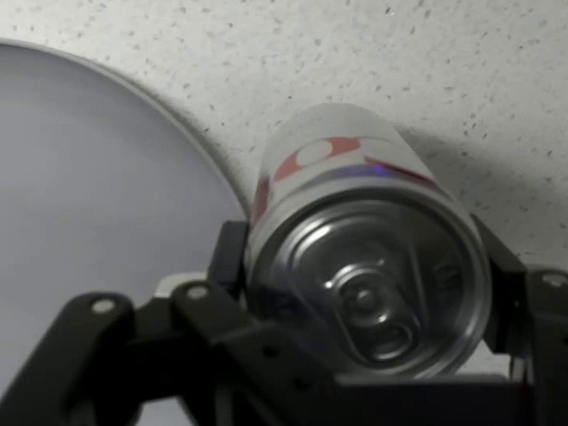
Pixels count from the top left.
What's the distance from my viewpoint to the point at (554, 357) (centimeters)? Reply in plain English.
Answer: Looking through the camera, the point at (554, 357) is about 9.3 centimeters away.
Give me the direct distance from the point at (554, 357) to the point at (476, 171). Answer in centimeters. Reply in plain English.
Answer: The distance separating the point at (554, 357) and the point at (476, 171) is roughly 20.0 centimeters.
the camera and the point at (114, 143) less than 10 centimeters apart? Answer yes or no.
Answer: no
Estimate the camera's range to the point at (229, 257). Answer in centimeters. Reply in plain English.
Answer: The distance between the lens and the point at (229, 257) is 14.8 centimeters.
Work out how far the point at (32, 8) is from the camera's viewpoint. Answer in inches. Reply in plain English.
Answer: The distance from the camera to the point at (32, 8) is 10.3 inches.
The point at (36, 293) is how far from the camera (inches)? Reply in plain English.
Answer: The distance from the camera to the point at (36, 293) is 12.9 inches.
